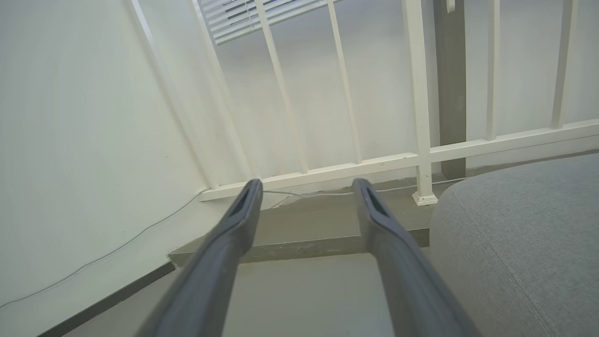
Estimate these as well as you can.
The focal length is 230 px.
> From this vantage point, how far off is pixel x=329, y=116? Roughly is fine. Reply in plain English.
Pixel x=329, y=116 lies at roughly 96 centimeters from the camera.
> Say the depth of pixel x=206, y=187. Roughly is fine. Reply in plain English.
The camera sees pixel x=206, y=187 at a depth of 94 centimeters.
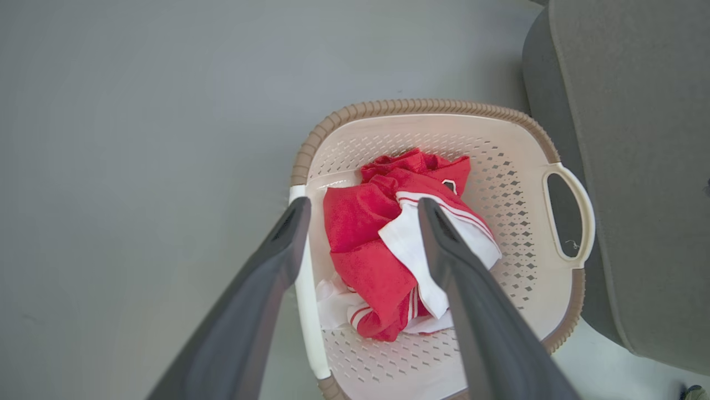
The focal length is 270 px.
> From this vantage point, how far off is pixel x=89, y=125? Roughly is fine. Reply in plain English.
Pixel x=89, y=125 lies at roughly 23 centimeters from the camera.
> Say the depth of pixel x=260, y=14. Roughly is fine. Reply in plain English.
The camera sees pixel x=260, y=14 at a depth of 32 centimeters.
